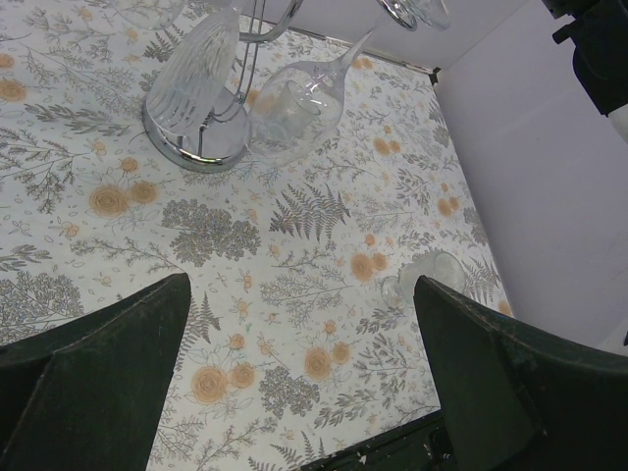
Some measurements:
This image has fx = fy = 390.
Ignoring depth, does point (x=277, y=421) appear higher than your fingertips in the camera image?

Nope

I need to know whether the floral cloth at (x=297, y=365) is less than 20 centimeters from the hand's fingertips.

Nope

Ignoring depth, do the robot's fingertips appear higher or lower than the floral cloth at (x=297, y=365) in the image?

Higher

